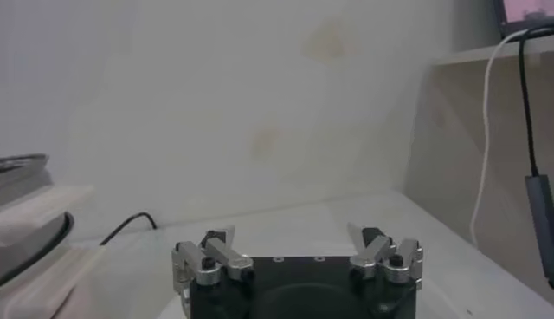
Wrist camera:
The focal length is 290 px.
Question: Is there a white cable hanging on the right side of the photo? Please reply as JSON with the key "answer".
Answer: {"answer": "yes"}

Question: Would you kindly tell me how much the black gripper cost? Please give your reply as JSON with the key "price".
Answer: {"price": "can't tell from the photo"}

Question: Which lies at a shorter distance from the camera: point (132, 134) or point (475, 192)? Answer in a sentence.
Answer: Depth-wise, of point (132, 134) and point (475, 192), the nearer is point (132, 134).

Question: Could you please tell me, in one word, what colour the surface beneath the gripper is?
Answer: White

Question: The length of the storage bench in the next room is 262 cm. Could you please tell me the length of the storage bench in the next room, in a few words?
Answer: It is 262 cm.

